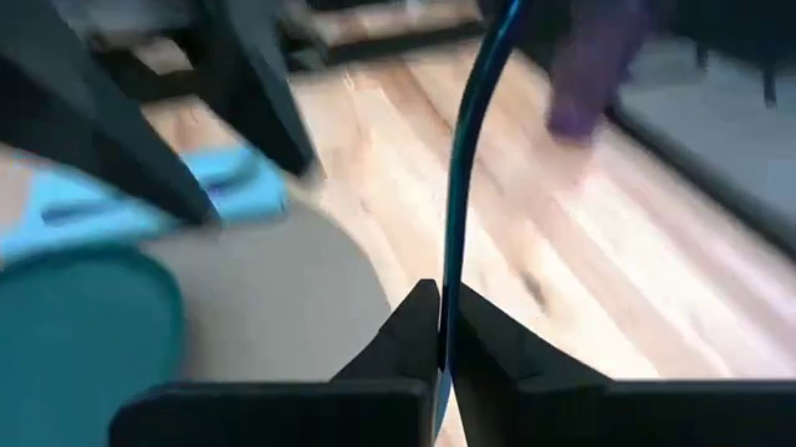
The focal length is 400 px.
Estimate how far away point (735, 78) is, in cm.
223.9
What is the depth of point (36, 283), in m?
0.315
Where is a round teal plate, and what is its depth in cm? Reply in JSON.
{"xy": [90, 298], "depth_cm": 31.3}
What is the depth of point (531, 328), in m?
0.309
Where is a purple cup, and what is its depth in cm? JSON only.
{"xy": [612, 22], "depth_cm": 35.9}
